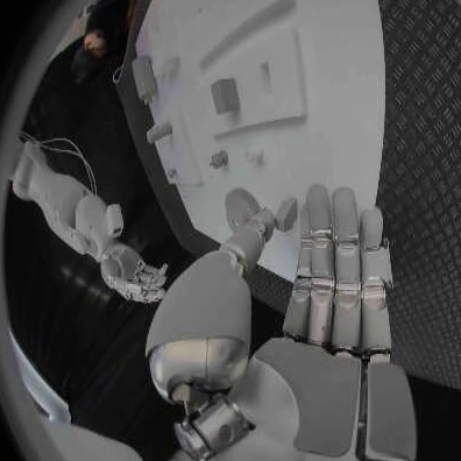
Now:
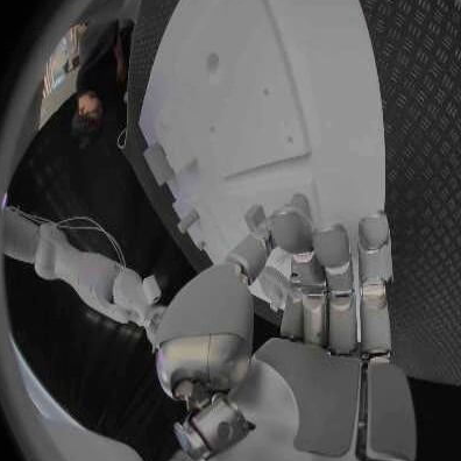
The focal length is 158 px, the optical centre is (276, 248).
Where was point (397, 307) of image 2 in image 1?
[401, 246]
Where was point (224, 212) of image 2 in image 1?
[196, 117]
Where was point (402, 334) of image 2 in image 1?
[401, 299]
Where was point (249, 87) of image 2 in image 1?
out of view
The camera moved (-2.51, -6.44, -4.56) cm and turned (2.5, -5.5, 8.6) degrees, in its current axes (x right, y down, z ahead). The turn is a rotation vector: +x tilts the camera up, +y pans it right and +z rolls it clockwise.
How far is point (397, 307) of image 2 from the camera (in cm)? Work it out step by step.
Match in image 1: (401, 246)
Lens distortion: too large to triangulate
Depth by eye ≈ 13.7 cm
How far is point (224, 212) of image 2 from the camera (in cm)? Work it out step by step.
Match in image 1: (196, 117)
Lens distortion: too large to triangulate
Depth by eye ≈ 21.0 cm
